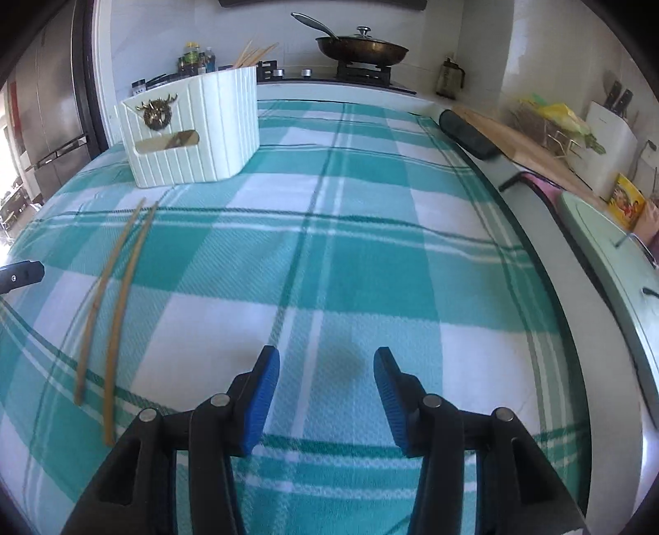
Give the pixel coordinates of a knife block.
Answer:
[610, 136]

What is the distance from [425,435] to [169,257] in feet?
0.66

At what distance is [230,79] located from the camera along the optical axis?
6.82 inches

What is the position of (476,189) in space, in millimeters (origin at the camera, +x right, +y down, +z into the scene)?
(194, -122, 265)

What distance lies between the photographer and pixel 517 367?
0.13 meters

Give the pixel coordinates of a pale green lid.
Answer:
[618, 255]

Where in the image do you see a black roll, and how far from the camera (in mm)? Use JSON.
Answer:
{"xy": [469, 133], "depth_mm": 308}

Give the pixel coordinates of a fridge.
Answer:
(50, 124)

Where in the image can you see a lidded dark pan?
(362, 49)

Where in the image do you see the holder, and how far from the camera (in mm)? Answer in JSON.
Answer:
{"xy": [194, 131], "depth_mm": 198}

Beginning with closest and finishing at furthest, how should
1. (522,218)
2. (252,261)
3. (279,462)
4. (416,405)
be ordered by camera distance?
(416,405) → (279,462) → (252,261) → (522,218)

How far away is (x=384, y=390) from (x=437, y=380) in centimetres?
4.8

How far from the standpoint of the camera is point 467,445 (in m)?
0.06

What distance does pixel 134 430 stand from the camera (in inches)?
2.07

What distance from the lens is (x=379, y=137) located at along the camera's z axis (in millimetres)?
365

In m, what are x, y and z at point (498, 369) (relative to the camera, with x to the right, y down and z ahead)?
(0.110, 0.054, 0.127)

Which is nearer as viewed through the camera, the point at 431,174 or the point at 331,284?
the point at 331,284

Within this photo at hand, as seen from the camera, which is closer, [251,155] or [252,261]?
[252,261]

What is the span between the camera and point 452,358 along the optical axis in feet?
0.44

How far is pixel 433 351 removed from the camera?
136mm

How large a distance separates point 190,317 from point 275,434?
3.47 inches

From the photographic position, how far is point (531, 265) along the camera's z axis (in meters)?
0.18

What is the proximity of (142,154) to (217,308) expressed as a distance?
0.768 ft
